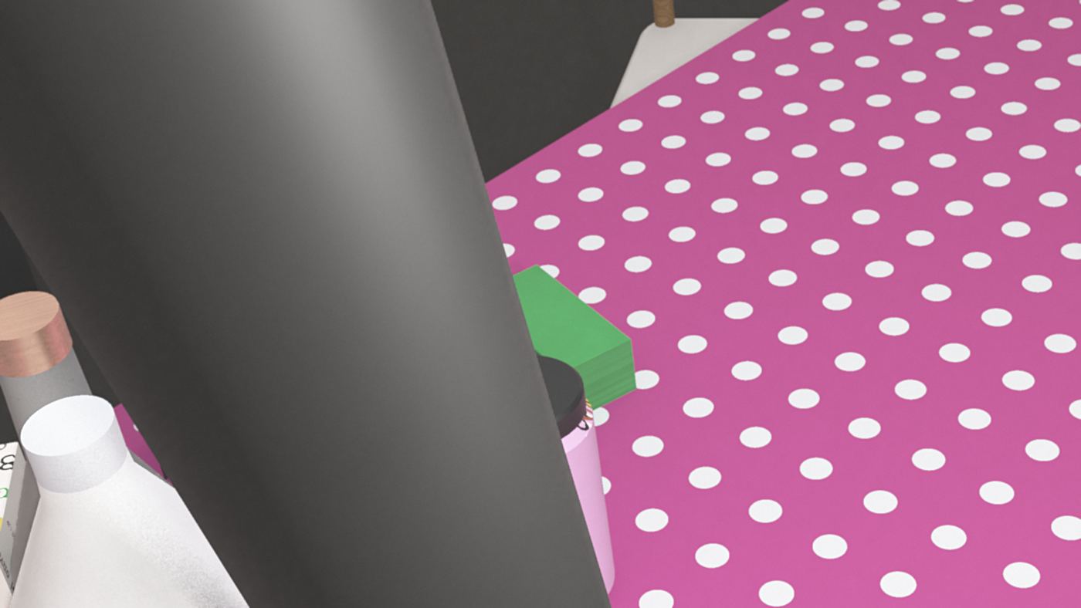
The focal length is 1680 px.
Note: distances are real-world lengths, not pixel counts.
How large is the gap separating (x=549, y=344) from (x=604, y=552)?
17.6cm

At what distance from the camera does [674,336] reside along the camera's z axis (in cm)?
105.3

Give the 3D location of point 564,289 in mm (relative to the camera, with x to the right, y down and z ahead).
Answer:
(15, -9, 1042)

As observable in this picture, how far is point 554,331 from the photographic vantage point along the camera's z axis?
1009 millimetres

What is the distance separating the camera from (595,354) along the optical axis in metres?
0.98

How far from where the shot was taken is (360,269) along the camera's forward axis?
0.24 meters

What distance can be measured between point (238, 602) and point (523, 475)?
297 mm

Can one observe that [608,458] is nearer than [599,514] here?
No

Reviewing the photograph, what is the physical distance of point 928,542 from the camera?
882mm

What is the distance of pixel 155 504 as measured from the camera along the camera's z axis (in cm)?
55.7

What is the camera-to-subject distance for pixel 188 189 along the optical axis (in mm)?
218

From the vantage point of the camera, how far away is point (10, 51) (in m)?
0.20

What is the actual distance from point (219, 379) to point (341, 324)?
0.067 ft

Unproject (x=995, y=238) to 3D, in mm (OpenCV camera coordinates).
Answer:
(297, -43, 1097)

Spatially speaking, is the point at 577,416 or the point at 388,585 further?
the point at 577,416

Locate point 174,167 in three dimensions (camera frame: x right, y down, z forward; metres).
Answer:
(-0.047, -0.017, 0.214)

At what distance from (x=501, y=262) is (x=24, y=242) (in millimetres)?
81

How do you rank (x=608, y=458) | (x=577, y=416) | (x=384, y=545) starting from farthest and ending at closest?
(x=608, y=458)
(x=577, y=416)
(x=384, y=545)

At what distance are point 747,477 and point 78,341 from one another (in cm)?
196.8

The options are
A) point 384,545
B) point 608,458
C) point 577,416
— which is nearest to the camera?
point 384,545

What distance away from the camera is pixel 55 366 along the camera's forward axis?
0.62m

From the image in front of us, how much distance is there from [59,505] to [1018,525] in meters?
0.53
